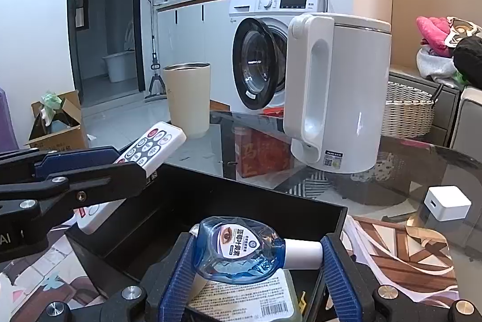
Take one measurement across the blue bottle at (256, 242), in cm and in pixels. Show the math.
True span: about 2.6 cm
Endpoints: (256, 221), (256, 282)
Span in pixels = 282 - 221 = 61 px
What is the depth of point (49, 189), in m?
0.09
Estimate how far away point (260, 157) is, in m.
0.43
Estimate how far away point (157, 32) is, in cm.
216.3
